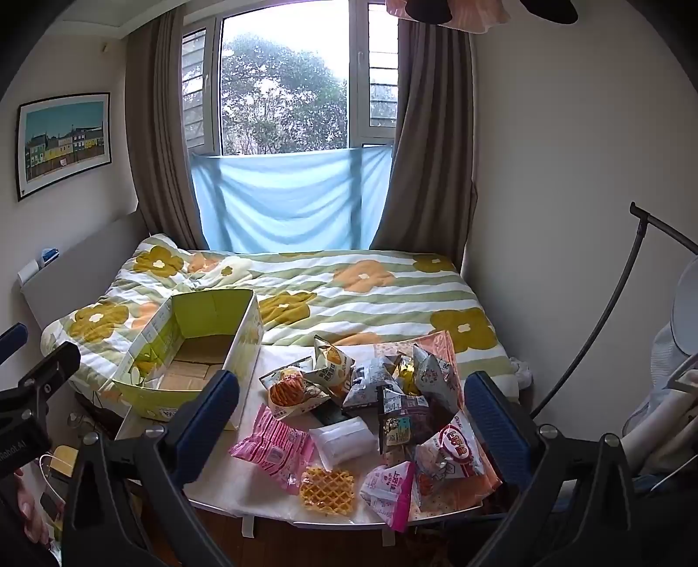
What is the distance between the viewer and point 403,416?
0.372 m

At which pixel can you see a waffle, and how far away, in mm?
(327, 489), 312 mm

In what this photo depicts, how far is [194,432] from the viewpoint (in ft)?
0.239

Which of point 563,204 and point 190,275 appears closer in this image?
point 563,204

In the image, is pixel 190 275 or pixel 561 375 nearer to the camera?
pixel 561 375

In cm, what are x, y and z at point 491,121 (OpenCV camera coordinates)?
(70.1, -86.8, 96.9)

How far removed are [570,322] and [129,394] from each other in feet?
3.696

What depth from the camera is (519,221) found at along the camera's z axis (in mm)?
904

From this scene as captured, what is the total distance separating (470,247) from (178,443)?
1.551 meters

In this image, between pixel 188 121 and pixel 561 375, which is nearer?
pixel 561 375

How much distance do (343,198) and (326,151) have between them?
12.57 inches

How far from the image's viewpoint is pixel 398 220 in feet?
4.807

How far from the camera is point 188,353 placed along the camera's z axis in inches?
22.10

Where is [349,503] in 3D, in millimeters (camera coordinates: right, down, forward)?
(-1, 295, 301)

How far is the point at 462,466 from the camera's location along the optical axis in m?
0.291

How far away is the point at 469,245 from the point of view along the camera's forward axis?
139.8 cm

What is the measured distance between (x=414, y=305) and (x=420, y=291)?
120 millimetres

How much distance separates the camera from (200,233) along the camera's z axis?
156.4 centimetres
